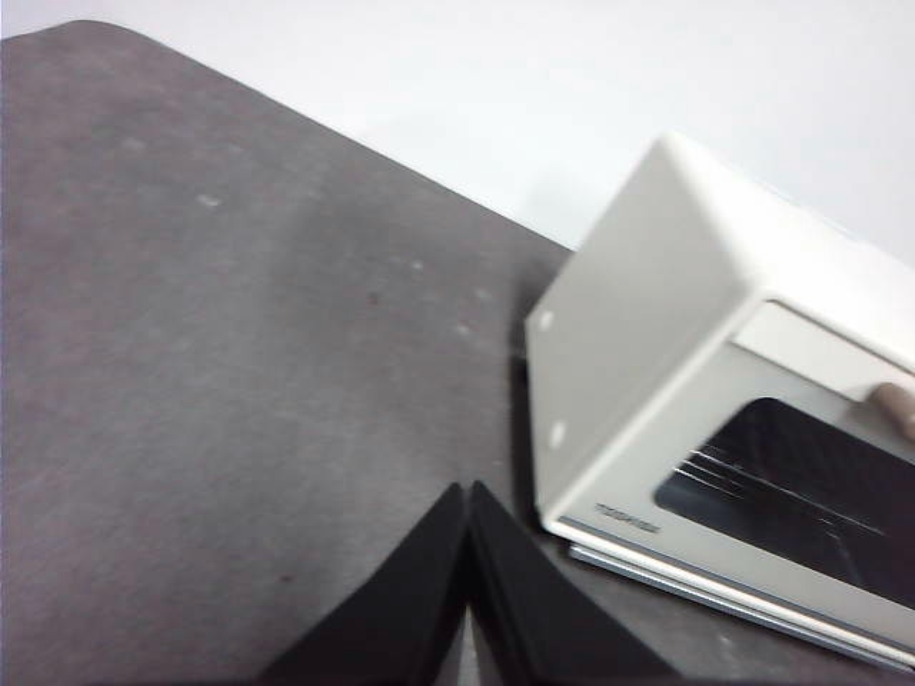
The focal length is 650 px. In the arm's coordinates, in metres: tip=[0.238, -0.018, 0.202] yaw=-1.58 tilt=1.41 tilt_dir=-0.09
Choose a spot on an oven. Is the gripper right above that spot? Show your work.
Oven: pixel (672, 372)
Going straight down, the gripper lands: below the picture
Gap right in the picture ≈ 0.117 m
Gap up in the picture ≈ 0.160 m
Picture right, in the arm's axes = (cos(yaw), sin(yaw)) = (cos(-1.58), sin(-1.58)) = (-0.009, -1.000)
Picture up, in the arm's axes = (-sin(yaw), cos(yaw)) = (1.000, -0.009)
Move = gap right × picture right + gap up × picture up = 0.117 × (-0.009, -1.000) + 0.160 × (1.000, -0.009) = (0.159, -0.118) m
Target = tip + move = (0.238, -0.018) + (0.159, -0.118) = (0.397, -0.136) m
Length of the move = √(0.159² + (-0.118)²) = 0.198 m
Lined up (within 0.02 m)? 0.198 ≥ 0.02, so no
